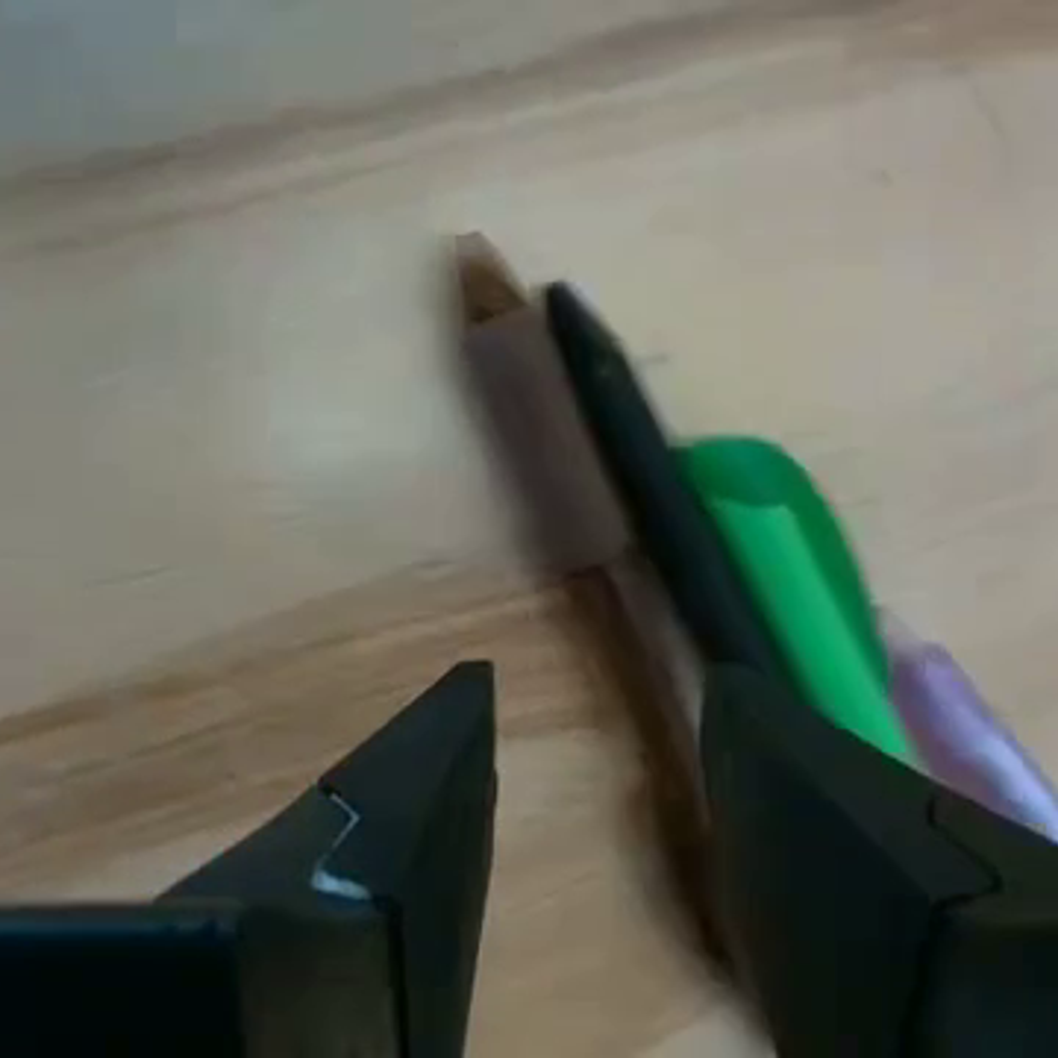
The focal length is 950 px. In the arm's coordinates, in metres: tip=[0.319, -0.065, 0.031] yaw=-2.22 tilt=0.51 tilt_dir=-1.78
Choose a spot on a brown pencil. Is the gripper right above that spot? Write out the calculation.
Brown pencil: at (553, 471)
Going straight down, the gripper lands at: (467, 633)
Gap right in the picture ≈ 0.012 m
Gap up in the picture ≈ 0.024 m
Picture right, in the arm's axes = (cos(yaw), sin(yaw)) = (cos(-2.22), sin(-2.22)) = (-0.605, -0.797)
Picture up, in the arm's axes = (-sin(yaw), cos(yaw)) = (0.797, -0.605)
Move = gap right × picture right + gap up × picture up = 0.012 × (-0.605, -0.797) + 0.024 × (0.797, -0.605) = (0.012, -0.024) m
New position = tip + move = (0.319, -0.065) + (0.012, -0.024) = (0.331, -0.089) m
Length of the move = √(0.012² + (-0.024)²) = 0.027 m
Lined up (within 0.02 m)? 0.027 ≥ 0.02, so no
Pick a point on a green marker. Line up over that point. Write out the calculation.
Green marker: at (786, 586)
Going straight down, the gripper lands at: (467, 633)
Gap right in the picture ≈ 0.044 m
Gap up in the picture ≈ 0.006 m
Picture right, in the arm's axes = (cos(yaw), sin(yaw)) = (cos(-2.22), sin(-2.22)) = (-0.605, -0.797)
Picture up, in the arm's axes = (-sin(yaw), cos(yaw)) = (0.797, -0.605)
Move = gap right × picture right + gap up × picture up = 0.044 × (-0.605, -0.797) + 0.006 × (0.797, -0.605) = (-0.022, -0.039) m
New position = tip + move = (0.319, -0.065) + (-0.022, -0.039) = (0.297, -0.104) m
Length of the move = √((-0.022)² + (-0.039)²) = 0.045 m
Already lined up (within 0.02 m)? 0.045 ≥ 0.02, so no
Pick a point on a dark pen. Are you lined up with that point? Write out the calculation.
Dark pen: at (639, 483)
Going straight down, the gripper lands at: (467, 633)
Gap right in the picture ≈ 0.021 m
Gap up in the picture ≈ 0.022 m
Picture right, in the arm's axes = (cos(yaw), sin(yaw)) = (cos(-2.22), sin(-2.22)) = (-0.605, -0.797)
Picture up, in the arm's axes = (-sin(yaw), cos(yaw)) = (0.797, -0.605)
Move = gap right × picture right + gap up × picture up = 0.021 × (-0.605, -0.797) + 0.022 × (0.797, -0.605) = (0.005, -0.030) m
New position = tip + move = (0.319, -0.065) + (0.005, -0.030) = (0.324, -0.095) m
Length of the move = √(0.005² + (-0.030)²) = 0.030 m
Lined up (within 0.02 m)? 0.030 ≥ 0.02, so no
